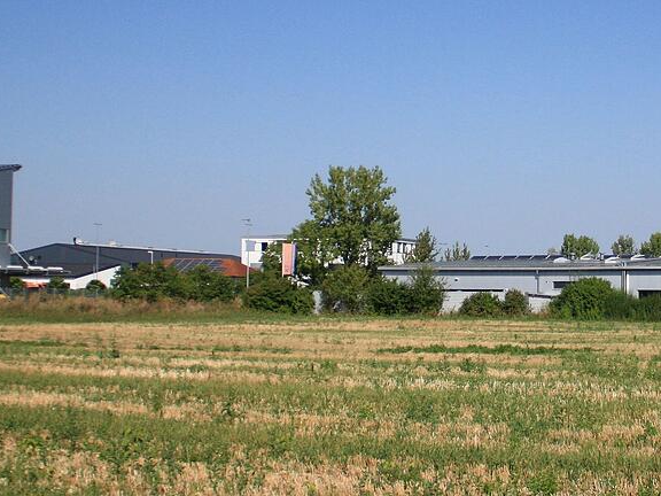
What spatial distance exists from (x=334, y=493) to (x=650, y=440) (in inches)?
210

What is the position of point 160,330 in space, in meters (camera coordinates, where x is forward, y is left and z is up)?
(44.85, 7.46, -3.59)

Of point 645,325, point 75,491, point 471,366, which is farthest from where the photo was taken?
point 645,325

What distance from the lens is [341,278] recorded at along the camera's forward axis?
79.8 m

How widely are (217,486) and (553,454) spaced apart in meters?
4.36

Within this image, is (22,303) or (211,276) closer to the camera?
(22,303)

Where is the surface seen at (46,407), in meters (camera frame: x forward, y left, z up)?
(16.76, 4.63, -2.59)

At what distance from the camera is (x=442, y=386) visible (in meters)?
20.2

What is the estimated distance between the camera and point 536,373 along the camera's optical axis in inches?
918

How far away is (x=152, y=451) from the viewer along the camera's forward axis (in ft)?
42.0

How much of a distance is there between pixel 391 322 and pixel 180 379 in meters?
37.0

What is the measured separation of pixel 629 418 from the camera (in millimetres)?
15734

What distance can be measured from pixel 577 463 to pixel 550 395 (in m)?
6.67

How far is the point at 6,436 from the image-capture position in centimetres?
1402

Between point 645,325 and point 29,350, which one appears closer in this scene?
point 29,350

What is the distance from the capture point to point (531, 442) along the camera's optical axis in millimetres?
13624

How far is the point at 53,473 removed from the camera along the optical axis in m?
11.6

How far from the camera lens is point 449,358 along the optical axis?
2887 cm

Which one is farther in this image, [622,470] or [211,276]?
[211,276]

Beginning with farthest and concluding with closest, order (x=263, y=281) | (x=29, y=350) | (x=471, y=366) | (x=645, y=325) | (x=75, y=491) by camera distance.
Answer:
(x=263, y=281)
(x=645, y=325)
(x=29, y=350)
(x=471, y=366)
(x=75, y=491)

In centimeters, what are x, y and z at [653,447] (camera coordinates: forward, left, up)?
(1335, -427, -263)

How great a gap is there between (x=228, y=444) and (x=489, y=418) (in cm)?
454

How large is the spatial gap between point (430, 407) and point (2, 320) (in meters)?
40.5
